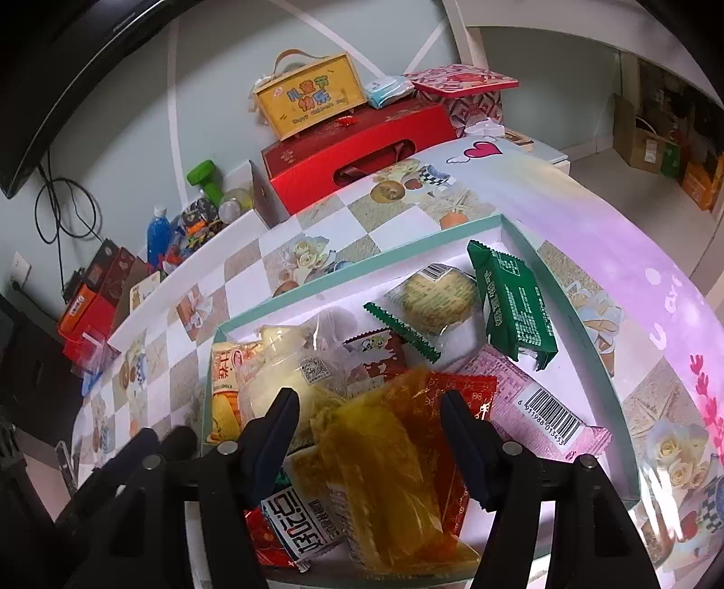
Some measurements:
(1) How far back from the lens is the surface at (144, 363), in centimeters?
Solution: about 32.1 centimeters
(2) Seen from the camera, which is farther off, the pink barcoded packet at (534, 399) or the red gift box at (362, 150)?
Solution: the red gift box
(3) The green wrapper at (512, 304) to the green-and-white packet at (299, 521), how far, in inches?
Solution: about 6.7 inches
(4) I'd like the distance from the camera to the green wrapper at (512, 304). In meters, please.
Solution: about 0.144 meters
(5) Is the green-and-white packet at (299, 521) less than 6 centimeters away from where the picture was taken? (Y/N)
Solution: N
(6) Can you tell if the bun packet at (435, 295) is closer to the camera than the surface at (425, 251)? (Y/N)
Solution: Y
